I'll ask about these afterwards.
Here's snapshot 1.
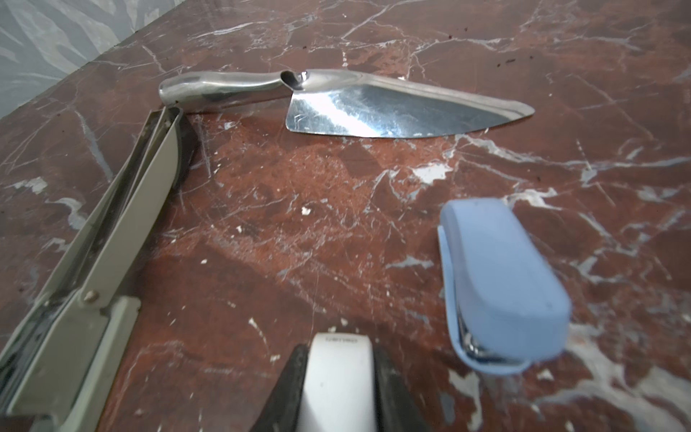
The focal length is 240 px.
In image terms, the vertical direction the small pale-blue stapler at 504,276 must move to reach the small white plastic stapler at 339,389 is down.
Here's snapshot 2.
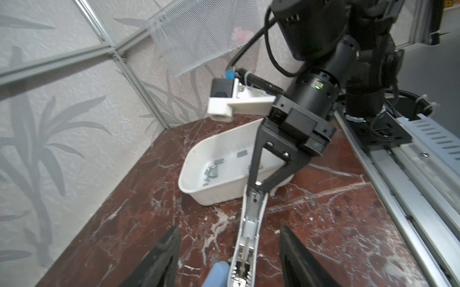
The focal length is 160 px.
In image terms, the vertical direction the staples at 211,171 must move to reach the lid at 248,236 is down.
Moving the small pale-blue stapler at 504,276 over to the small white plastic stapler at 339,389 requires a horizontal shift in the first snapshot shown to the left.
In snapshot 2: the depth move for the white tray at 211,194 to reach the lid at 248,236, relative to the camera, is closer
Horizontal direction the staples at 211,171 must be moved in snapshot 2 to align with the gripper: right.
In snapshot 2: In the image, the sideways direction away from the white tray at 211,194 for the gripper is right.
